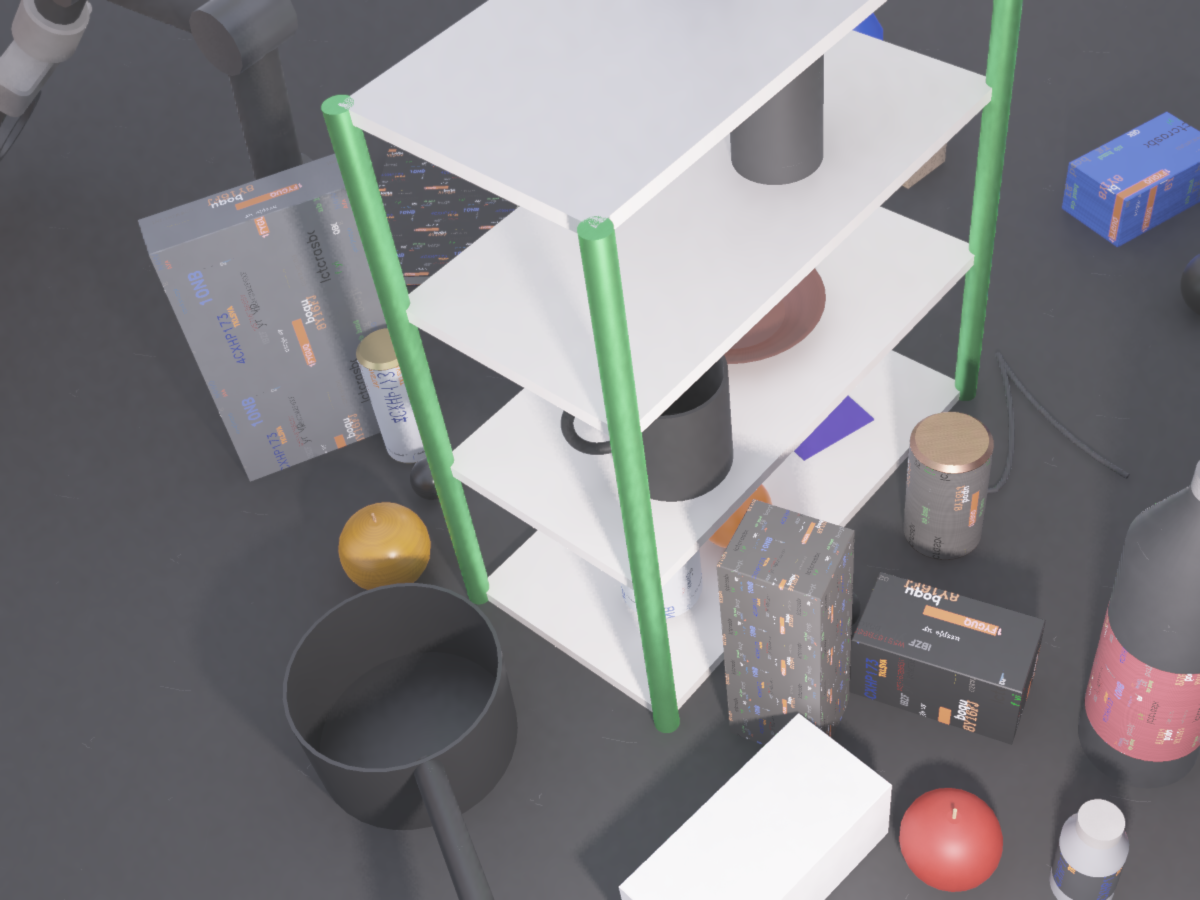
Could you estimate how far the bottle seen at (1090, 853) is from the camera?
Depth: 0.98 meters.
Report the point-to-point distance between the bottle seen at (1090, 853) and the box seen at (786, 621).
It's about 0.25 meters.
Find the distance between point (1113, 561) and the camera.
It's roughly 1.22 meters from the lens.
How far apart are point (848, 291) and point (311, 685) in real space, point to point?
The distance is about 0.55 meters.
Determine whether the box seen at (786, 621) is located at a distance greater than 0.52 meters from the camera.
Yes.
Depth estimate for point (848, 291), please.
1.22 meters or so.
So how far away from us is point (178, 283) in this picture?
Depth: 1.21 meters.
